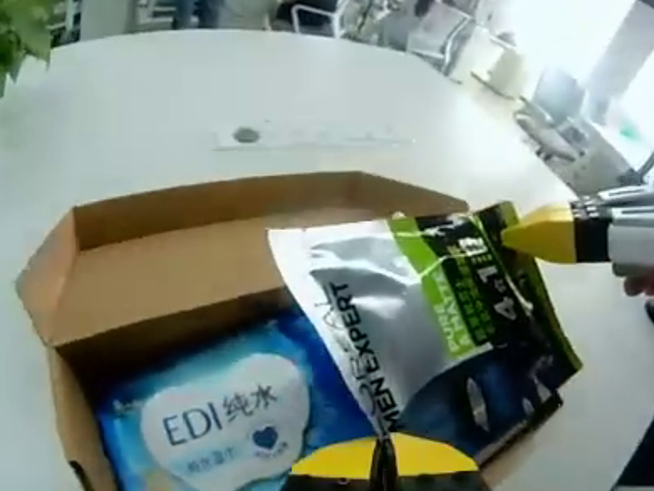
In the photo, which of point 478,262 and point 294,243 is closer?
point 294,243

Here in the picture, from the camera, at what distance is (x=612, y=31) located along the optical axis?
2918 millimetres

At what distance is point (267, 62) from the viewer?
26.97 inches

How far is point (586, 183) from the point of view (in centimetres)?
210.7

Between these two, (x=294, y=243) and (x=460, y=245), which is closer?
(x=294, y=243)

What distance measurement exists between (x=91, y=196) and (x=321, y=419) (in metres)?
0.34

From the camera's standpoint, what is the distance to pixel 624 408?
29.5 centimetres

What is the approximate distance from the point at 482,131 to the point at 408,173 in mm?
366

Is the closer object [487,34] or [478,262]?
[478,262]

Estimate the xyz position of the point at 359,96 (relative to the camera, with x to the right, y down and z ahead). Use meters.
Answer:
(0.056, -0.299, 0.662)

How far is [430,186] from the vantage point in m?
0.49

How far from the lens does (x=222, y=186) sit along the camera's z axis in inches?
12.59

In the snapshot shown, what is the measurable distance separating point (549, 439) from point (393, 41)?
10.419 feet

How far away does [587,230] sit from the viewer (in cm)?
14.8

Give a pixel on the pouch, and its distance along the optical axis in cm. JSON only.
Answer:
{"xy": [423, 324], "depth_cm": 14.3}

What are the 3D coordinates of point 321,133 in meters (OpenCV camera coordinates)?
(-0.013, -0.170, 0.519)

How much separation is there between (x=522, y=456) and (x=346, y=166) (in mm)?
404

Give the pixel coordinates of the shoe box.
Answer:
(62, 284)

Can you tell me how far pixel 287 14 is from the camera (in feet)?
7.24
